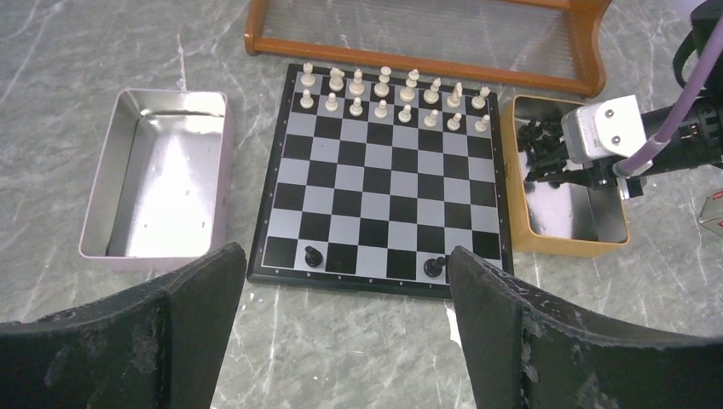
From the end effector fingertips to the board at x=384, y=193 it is 27.2 cm.
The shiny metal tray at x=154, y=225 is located 32.2 cm from the end effector's fingertips.
